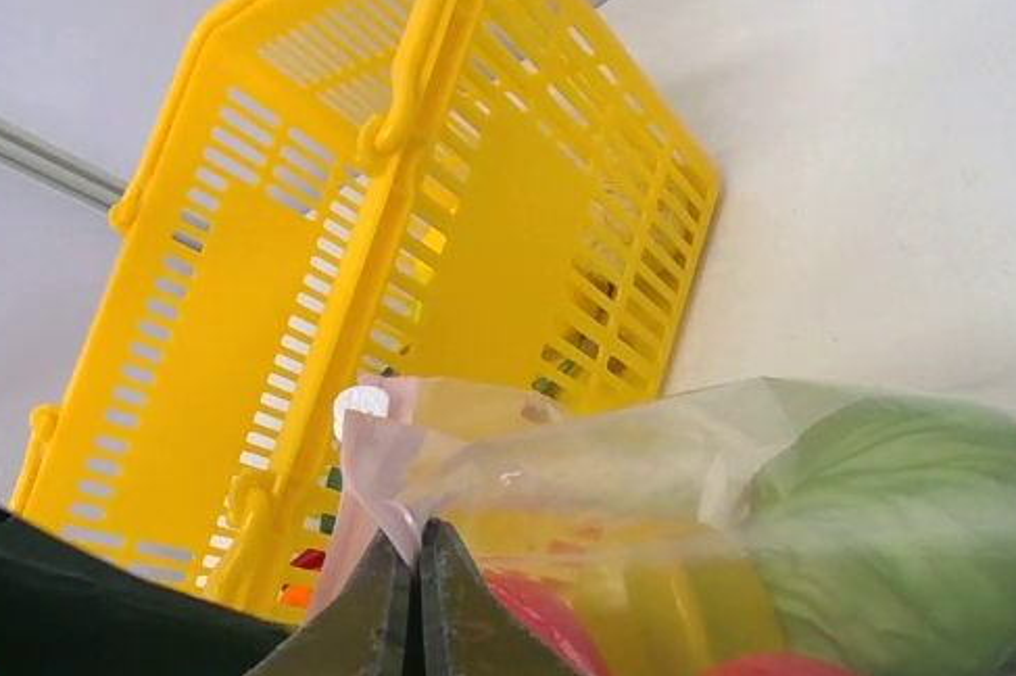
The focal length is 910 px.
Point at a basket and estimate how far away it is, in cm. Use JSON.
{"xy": [414, 236], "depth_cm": 36.9}
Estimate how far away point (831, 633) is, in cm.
24.9
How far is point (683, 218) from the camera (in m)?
0.505
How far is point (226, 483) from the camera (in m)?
0.645
